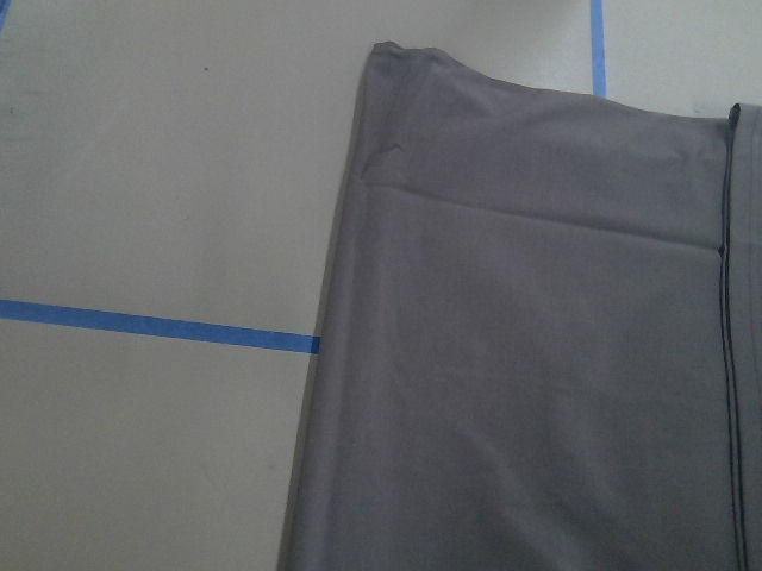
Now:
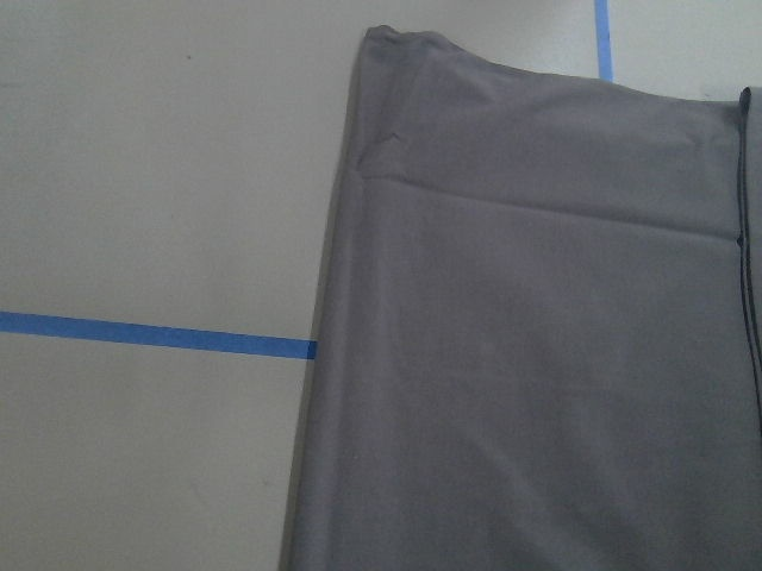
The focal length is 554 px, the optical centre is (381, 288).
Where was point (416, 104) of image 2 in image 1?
[418, 116]
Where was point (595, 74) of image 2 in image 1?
[590, 90]
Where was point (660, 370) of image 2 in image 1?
[642, 371]
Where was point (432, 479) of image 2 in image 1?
[425, 468]
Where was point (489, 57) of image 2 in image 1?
[489, 73]
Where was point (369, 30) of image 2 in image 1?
[376, 46]
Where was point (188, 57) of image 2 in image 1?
[206, 69]
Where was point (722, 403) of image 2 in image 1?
[700, 404]
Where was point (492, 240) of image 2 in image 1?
[486, 246]
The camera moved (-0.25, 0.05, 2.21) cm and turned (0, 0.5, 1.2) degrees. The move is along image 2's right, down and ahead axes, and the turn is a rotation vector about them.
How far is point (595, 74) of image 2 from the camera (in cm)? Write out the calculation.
Same point in image 1: (590, 90)
Lens distortion: small
With the camera's turn undone = (590, 90) rotated by (0, -0.5, -1.2) degrees = (580, 86)
Disparity in x = 580 − 595 = -15 px
Pixels from centre = 580 − 381 = 199 px
Depth = (focal length × move right − pixels from centre × move ahead) ÷ disparity = (554 × (-0.25) − 199 × 2.21) ÷ (-15) = (-138.5 − 439.79) ÷ (-15) = -578.29 ÷ (-15) = 38.6 cm
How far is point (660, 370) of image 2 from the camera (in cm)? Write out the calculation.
Same point in image 1: (642, 371)
Lens distortion: small
With the camera's turn undone = (642, 371) rotated by (0, -0.5, -1.2) degrees = (638, 365)
Disparity in x = 638 − 660 = -22 px
Pixels from centre = 638 − 381 = 257 px
Depth = (focal length × move right − pixels from centre × move ahead) ÷ disparity = (554 × (-0.25) − 257 × 2.21) ÷ (-22) = (-138.5 − 567.97) ÷ (-22) = -706.47 ÷ (-22) = 32.1 cm
